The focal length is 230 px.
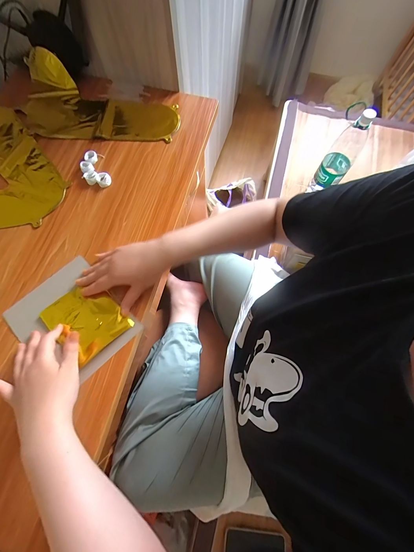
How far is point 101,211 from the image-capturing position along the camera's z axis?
1.523 feet

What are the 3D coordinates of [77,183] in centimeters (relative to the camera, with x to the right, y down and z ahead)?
(-27.4, -19.7, 48.6)

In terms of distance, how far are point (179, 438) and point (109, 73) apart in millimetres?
880

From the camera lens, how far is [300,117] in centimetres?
97.9

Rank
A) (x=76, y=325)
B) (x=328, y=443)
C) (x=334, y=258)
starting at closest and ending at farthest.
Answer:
1. (x=328, y=443)
2. (x=334, y=258)
3. (x=76, y=325)

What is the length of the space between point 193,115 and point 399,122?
40.79 inches

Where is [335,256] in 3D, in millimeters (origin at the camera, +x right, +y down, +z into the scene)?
(152, -24, 272)

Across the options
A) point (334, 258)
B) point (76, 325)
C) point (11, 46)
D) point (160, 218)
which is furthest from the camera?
point (11, 46)

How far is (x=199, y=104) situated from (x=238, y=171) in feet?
3.13

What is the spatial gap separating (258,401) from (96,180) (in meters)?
0.51

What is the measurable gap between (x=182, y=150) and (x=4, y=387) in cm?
53.4

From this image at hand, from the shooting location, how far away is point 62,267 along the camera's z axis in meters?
0.43

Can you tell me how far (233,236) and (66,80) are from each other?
0.61m

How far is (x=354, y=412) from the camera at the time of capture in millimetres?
186

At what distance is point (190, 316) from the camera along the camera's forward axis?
656 mm

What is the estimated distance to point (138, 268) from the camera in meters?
0.38

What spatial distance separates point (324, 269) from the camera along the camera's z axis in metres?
0.28

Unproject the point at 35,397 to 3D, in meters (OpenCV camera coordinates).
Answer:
(-0.225, 0.159, 0.299)

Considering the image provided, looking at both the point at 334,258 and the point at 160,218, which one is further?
the point at 160,218

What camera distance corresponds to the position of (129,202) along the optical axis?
1.545 feet

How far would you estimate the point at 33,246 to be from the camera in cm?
44.3

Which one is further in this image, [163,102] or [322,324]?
[163,102]

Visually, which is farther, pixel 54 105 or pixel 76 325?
pixel 54 105
